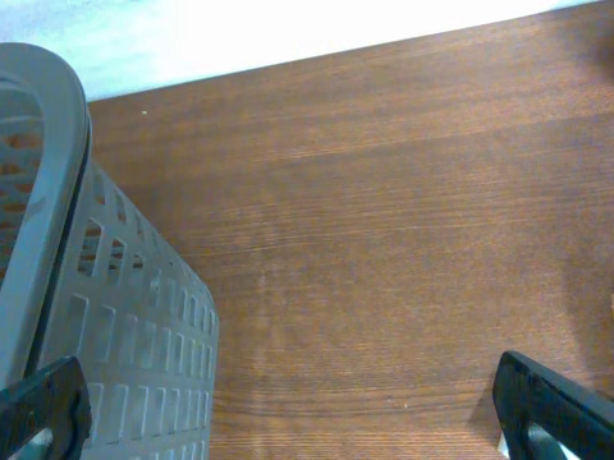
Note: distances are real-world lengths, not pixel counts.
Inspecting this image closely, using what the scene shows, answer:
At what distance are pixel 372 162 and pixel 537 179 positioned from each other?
162 mm

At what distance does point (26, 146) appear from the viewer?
24.4 centimetres

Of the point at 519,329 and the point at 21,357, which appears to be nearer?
the point at 21,357

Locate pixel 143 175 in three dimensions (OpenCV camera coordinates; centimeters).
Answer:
(-20.7, -6.9, 51.9)

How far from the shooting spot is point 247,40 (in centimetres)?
51.6

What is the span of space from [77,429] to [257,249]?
1.158ft

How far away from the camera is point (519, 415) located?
83mm

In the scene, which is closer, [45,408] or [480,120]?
[45,408]

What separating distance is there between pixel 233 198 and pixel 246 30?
21.0 cm

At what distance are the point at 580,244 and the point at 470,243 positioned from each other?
93mm

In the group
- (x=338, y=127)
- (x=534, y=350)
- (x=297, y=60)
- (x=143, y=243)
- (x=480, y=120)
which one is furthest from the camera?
(x=297, y=60)

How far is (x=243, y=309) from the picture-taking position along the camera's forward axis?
0.42 meters

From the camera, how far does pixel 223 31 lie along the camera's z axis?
0.50 m

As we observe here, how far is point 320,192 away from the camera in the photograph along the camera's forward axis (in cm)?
45.6

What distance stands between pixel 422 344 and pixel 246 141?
0.30 meters

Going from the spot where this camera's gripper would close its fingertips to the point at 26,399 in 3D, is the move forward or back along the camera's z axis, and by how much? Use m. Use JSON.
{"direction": "back", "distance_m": 0.020}

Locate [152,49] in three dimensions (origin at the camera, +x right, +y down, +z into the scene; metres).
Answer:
(-0.198, -0.232, 0.525)

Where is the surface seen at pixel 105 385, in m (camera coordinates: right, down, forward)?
(-0.100, 0.077, 0.201)

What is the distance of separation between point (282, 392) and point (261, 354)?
41 mm

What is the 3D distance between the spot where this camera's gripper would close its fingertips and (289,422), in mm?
307

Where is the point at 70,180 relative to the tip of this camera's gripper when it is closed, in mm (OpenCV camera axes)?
(-87, -53, 61)

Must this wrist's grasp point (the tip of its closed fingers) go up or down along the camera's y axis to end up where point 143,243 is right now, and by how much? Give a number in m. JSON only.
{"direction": "up", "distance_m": 0.026}

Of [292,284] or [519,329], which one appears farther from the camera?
[292,284]

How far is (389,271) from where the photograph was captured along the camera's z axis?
405 mm

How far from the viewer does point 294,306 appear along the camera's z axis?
41.1cm

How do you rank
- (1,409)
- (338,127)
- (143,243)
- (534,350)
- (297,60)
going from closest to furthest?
(1,409), (143,243), (534,350), (338,127), (297,60)

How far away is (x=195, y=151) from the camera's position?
0.52m
